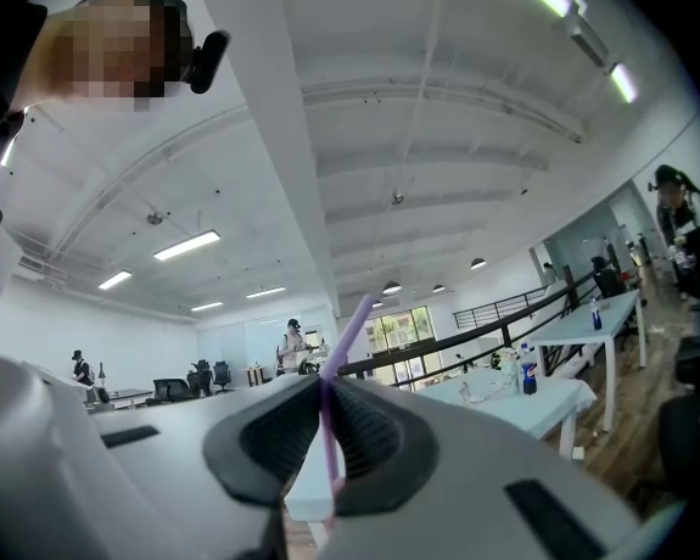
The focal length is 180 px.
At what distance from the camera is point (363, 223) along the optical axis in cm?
411.0

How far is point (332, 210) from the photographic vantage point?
3.50m

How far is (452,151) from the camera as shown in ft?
8.42

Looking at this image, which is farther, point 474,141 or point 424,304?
point 424,304

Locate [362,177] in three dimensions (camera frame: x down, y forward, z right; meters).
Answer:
(-1.700, 2.844, 0.222)

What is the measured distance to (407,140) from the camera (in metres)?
2.21

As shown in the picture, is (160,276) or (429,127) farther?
(160,276)

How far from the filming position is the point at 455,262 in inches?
262.48

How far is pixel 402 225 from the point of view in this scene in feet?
15.12

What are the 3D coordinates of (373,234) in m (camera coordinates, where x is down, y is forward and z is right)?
(-1.176, 4.682, 0.601)

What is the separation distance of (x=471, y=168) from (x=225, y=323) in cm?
754.6

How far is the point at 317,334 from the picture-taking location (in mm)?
5475

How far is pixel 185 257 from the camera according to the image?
3214mm

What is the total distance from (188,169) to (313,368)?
282.9cm

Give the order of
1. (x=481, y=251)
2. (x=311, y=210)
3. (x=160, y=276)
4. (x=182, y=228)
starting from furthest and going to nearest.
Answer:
(x=481, y=251) → (x=160, y=276) → (x=182, y=228) → (x=311, y=210)

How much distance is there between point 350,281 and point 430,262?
3203 millimetres

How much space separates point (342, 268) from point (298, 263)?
1.47m

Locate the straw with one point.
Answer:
[348,337]
